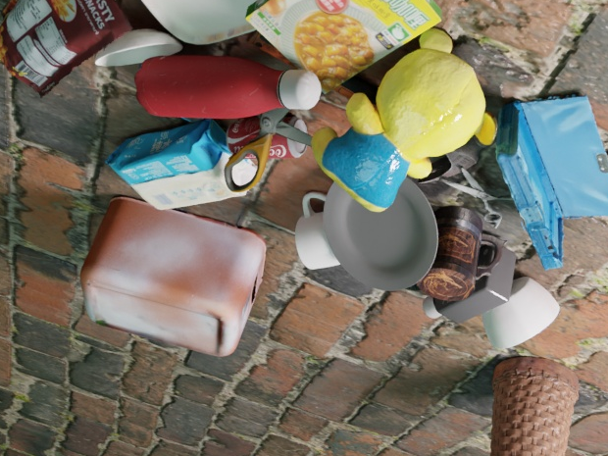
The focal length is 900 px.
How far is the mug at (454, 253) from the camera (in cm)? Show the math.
Edges: (463, 207), (442, 301)
True size ≈ 13.4 cm
Apparent size = √((463 - 442)² + (301 - 207)²) = 96 px
Distance = focal length · true size / apparent size = 900 · 13.4 / 96 = 125.6 cm
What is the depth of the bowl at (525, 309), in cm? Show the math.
Edges: (491, 345), (547, 289)
True size ≈ 11.7 cm
Apparent size = √((547 - 491)² + (345 - 289)²) = 79 px
Distance = focal length · true size / apparent size = 900 · 11.7 / 79 = 133.3 cm
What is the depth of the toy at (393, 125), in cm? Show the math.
Edges: (329, 178), (474, 72)
True size ≈ 20.5 cm
Apparent size = √((474 - 329)² + (178 - 72)²) = 180 px
Distance = focal length · true size / apparent size = 900 · 20.5 / 180 = 102.5 cm
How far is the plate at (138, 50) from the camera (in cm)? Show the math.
Edges: (94, 63), (178, 41)
True size ≈ 10.4 cm
Apparent size = √((178 - 94)² + (63 - 41)²) = 87 px
Distance = focal length · true size / apparent size = 900 · 10.4 / 87 = 107.6 cm
